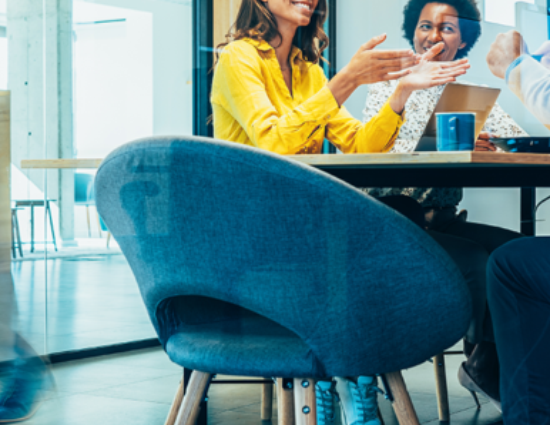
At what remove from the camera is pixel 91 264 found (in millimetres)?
1769

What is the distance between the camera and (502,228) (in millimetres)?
1921

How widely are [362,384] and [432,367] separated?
0.16 metres

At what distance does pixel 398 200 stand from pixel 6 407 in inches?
31.6

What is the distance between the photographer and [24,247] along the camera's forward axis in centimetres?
180

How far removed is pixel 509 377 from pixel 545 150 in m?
0.44

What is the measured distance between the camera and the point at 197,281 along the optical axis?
1515mm

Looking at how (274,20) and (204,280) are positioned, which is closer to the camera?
(204,280)

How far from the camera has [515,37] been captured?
6.19 feet

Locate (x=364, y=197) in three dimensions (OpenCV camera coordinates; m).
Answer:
(0.13, -0.02, 1.42)

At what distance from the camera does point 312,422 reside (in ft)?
4.93

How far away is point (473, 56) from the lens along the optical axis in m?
2.00

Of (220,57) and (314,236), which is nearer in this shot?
(314,236)

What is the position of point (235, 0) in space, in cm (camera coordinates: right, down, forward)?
(-8, -41, 191)

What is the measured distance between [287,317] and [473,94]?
2.26 ft

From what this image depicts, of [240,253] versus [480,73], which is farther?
[480,73]

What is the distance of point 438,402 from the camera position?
7.70ft

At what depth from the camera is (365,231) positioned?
1443 mm

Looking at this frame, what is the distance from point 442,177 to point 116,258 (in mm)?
610

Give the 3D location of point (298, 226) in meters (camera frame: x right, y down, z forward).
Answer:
(0.03, 0.02, 1.42)

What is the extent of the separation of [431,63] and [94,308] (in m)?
0.85
